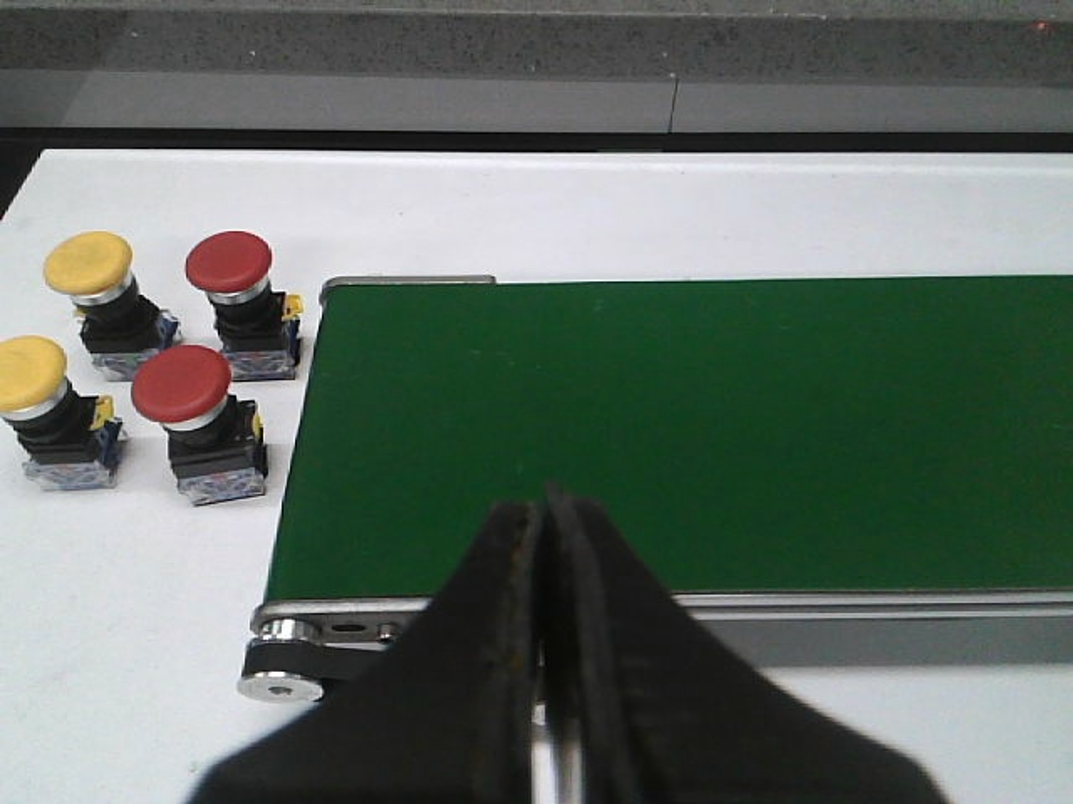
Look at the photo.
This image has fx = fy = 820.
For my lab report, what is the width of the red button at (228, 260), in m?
0.037m
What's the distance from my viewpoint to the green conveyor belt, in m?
0.322m
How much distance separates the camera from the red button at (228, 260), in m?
0.373m
